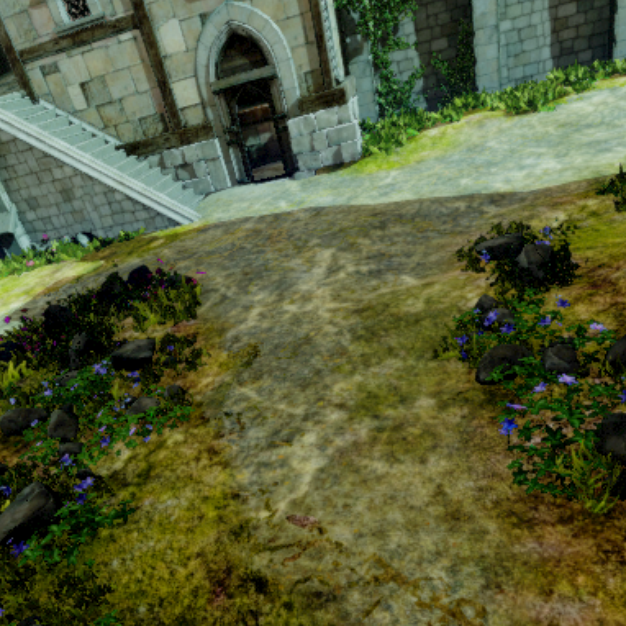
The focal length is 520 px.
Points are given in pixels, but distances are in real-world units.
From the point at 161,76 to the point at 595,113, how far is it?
10.8m

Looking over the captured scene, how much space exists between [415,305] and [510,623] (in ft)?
14.0

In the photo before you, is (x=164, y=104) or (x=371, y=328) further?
(x=164, y=104)

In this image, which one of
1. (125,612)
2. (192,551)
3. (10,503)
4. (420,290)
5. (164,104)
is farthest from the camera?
(164,104)

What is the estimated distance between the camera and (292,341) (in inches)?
255

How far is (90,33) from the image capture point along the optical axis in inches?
579

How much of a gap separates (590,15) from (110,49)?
13.5m

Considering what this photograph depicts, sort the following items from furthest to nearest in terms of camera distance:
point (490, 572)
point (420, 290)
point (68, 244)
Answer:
point (68, 244) > point (420, 290) > point (490, 572)

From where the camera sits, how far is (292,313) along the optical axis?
7231 mm

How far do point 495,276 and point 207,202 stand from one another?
1017 centimetres

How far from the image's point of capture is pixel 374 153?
1528 centimetres

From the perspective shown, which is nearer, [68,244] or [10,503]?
[10,503]

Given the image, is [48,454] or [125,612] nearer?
[125,612]

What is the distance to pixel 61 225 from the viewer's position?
14.2 metres

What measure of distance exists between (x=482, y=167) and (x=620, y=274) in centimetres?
668

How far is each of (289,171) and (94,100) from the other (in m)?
5.75

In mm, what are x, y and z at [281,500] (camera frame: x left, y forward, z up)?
(254, 3981, -1507)

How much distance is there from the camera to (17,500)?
439cm

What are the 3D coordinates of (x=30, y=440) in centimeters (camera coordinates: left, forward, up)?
(311, 549, -141)

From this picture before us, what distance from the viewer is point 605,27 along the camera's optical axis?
1693cm

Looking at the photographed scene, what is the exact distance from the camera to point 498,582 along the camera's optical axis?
298 centimetres

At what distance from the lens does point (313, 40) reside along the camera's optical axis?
14108mm

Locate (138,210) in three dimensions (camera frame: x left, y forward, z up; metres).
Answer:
(4.45, 13.73, 2.48)
